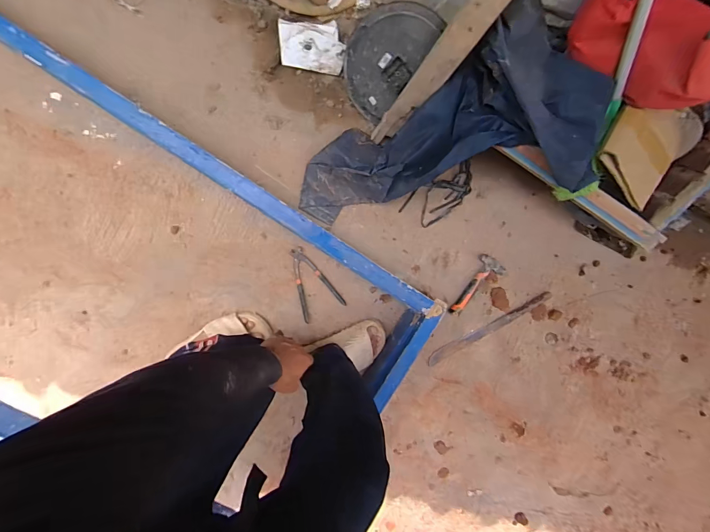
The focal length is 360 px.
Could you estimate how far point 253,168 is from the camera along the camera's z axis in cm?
99.0

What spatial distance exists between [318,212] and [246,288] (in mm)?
303

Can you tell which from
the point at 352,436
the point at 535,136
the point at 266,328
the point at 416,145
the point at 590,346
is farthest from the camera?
the point at 590,346

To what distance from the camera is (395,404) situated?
114.5cm

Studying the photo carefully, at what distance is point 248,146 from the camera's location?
98.1 cm

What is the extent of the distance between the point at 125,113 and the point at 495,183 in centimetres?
96.6

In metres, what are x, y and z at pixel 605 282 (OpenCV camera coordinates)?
(0.836, 0.054, 1.200)

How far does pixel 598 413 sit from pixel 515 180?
0.886m

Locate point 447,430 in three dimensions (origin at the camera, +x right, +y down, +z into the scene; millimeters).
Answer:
(300, 535, 1169)

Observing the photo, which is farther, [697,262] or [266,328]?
[697,262]

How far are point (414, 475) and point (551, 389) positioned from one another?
21.52 inches

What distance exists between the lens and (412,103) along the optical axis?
0.846 metres

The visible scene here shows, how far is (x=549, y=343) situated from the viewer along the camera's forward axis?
1.197m

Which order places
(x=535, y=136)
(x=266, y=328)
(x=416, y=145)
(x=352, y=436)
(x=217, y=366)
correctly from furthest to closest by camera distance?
(x=266, y=328), (x=416, y=145), (x=535, y=136), (x=352, y=436), (x=217, y=366)

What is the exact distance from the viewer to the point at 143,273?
0.994 m

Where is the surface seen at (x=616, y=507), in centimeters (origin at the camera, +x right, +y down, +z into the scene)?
(97.3, 90.1, 134.2)

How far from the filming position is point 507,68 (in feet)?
2.279

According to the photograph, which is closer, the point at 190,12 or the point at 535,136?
the point at 535,136

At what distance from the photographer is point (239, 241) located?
1.018 m

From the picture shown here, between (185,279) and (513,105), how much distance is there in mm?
929

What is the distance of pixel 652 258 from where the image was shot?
118.4cm

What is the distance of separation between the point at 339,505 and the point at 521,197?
94.0 cm

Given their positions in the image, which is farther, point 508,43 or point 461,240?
point 461,240
